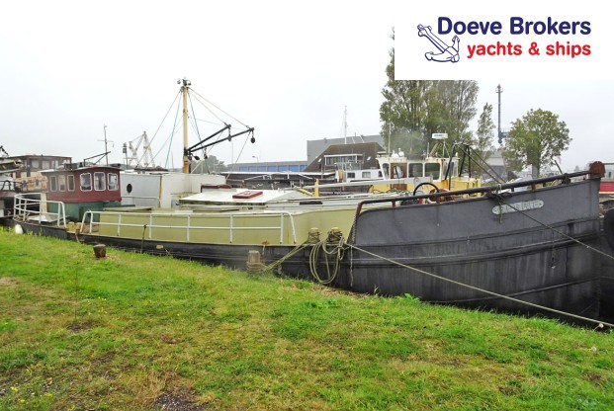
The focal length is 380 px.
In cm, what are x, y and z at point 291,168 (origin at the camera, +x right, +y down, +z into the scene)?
(-292, -683, 7007)

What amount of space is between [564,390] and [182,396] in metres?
3.19

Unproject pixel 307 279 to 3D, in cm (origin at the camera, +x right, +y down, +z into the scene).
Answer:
(0, 164, 846)

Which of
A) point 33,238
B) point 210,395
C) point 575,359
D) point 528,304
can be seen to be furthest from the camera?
point 33,238

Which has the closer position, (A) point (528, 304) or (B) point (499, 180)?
(A) point (528, 304)

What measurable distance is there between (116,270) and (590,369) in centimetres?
767

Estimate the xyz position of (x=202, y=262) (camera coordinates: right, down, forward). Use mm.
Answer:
(-2805, 1523, 10159)

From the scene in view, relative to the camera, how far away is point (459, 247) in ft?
22.0

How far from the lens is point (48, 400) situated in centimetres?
298

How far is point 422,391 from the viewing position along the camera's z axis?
3163 mm

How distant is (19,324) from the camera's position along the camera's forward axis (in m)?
4.41

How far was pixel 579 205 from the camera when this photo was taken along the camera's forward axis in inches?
239

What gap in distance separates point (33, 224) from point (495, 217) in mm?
16000

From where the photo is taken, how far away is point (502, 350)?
13.2 ft

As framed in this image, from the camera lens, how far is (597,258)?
5998 mm

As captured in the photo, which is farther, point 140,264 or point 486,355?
point 140,264

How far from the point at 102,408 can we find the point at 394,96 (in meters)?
29.9

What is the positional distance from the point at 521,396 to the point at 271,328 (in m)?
2.62

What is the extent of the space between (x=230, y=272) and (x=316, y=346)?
5.14 metres

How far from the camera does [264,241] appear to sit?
9.42m

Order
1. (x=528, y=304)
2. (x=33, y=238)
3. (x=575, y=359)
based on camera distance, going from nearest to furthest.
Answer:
(x=575, y=359) < (x=528, y=304) < (x=33, y=238)

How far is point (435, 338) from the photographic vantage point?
14.1ft

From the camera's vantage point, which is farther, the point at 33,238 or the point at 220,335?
the point at 33,238
